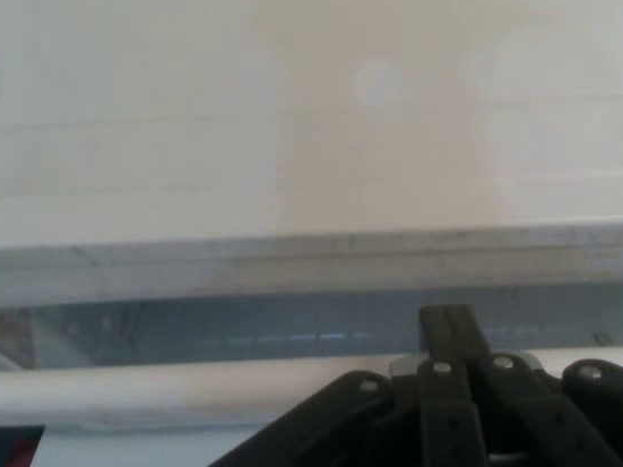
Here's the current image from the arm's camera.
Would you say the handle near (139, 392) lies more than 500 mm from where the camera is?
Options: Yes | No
No
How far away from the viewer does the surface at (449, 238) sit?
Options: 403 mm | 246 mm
246 mm
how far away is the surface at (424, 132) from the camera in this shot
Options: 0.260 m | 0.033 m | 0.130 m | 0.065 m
0.260 m
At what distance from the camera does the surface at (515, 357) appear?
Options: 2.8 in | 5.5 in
5.5 in
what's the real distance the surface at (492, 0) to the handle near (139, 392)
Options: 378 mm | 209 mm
209 mm
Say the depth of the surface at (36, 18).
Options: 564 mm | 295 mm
295 mm
